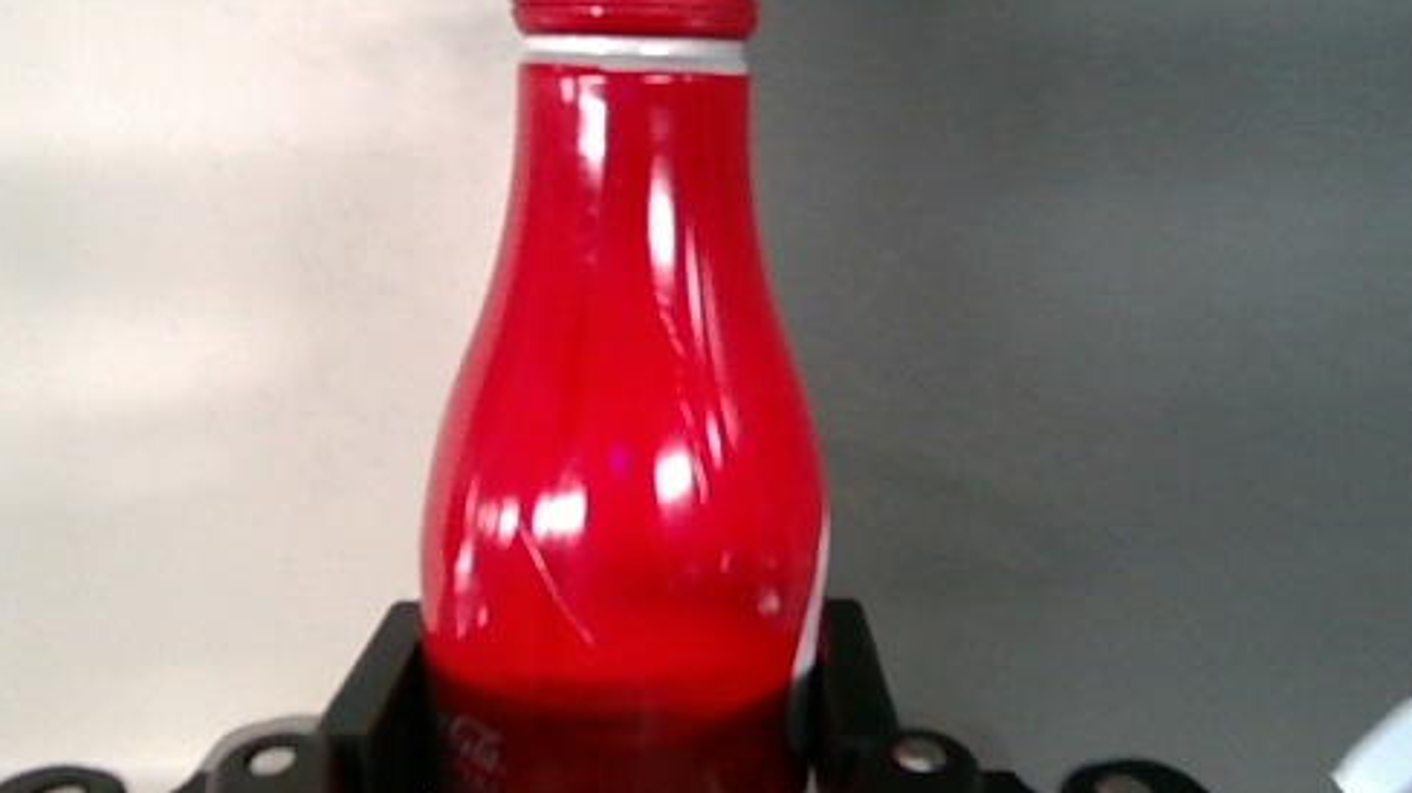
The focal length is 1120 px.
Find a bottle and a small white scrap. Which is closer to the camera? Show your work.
Bottle: pixel (626, 533), depth ≈ 11.8 cm
Small white scrap: pixel (1410, 748), depth ≈ 26.7 cm
Comparison: 11.8 < 26.7
Closer: bottle
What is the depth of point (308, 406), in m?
0.24
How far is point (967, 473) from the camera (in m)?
0.25
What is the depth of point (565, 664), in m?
0.12
